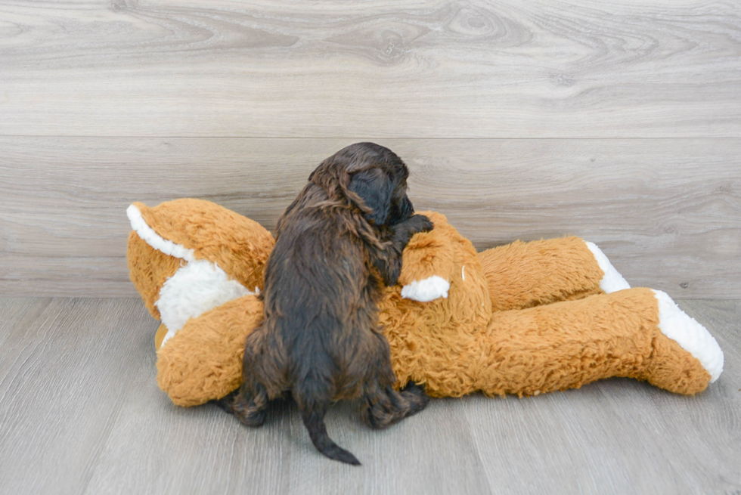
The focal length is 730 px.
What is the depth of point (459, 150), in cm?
84.9
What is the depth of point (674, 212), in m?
0.889
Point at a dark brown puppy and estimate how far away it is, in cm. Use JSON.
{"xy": [333, 297], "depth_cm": 64.9}
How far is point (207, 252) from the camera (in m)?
0.732
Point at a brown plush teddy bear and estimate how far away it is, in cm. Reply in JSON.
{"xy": [422, 313], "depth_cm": 71.2}
